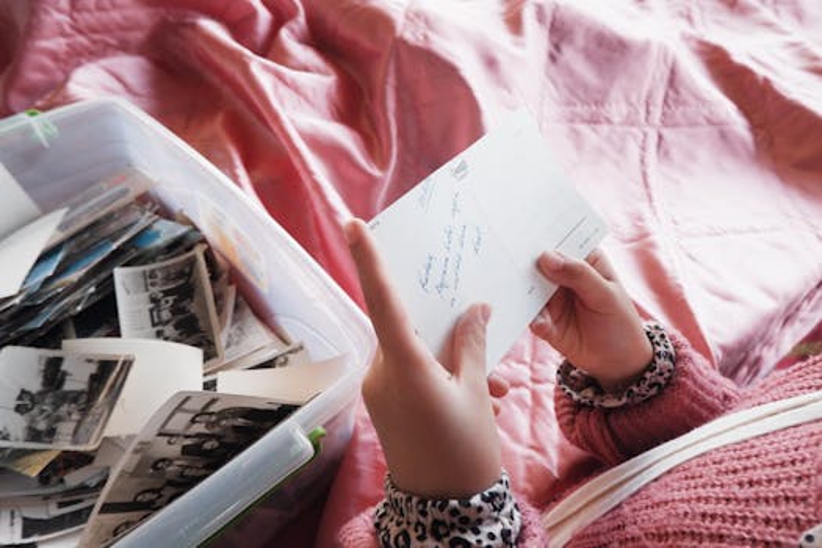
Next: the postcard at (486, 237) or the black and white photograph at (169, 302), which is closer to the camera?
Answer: The postcard
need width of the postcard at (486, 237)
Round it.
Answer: 0.10 meters
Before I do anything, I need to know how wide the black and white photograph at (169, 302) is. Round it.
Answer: 0.07 meters
